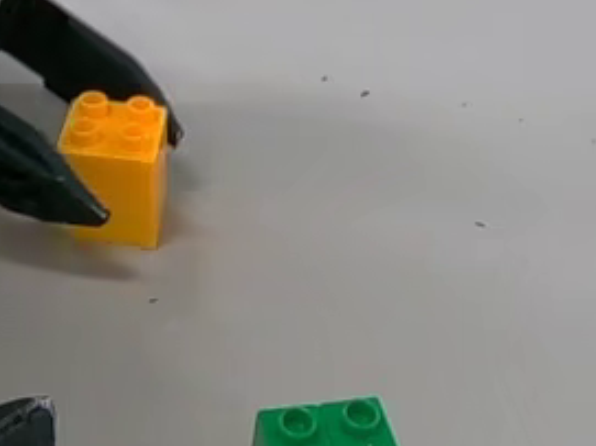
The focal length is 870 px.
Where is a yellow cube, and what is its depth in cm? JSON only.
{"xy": [113, 143], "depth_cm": 26.5}
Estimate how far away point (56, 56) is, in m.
0.303
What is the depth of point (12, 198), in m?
0.256
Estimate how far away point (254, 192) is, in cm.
30.8
